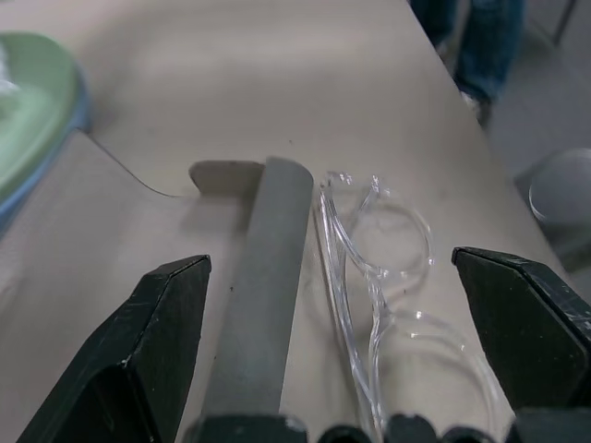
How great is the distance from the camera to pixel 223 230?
0.18 meters

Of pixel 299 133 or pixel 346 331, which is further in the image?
pixel 299 133

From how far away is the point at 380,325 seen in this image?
146mm

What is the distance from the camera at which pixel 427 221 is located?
6.80 inches

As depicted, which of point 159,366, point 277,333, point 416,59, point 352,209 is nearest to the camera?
point 159,366

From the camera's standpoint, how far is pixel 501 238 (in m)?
0.16

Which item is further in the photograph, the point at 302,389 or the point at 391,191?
the point at 391,191

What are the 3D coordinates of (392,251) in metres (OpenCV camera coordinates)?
(0.044, 0.013, 0.165)

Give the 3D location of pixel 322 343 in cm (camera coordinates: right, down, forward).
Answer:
(1.1, 4.8, 14.3)

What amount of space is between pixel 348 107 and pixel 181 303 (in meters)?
0.18

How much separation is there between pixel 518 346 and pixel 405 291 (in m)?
0.08

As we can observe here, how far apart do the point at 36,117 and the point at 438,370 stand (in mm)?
276

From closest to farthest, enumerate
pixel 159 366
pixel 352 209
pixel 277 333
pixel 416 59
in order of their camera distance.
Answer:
pixel 159 366 < pixel 277 333 < pixel 352 209 < pixel 416 59

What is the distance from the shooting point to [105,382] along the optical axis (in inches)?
2.25

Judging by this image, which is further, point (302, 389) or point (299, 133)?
point (299, 133)

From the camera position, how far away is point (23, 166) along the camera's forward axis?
0.21 meters

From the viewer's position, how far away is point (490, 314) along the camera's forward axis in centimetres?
8.5

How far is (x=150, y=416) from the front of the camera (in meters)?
0.06

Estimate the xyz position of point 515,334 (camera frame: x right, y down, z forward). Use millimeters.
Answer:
(46, 24, 75)

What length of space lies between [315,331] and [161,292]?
0.281 feet

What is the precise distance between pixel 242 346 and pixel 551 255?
0.450ft

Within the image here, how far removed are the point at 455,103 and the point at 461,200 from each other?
0.240 ft

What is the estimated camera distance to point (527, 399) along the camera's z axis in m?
0.07
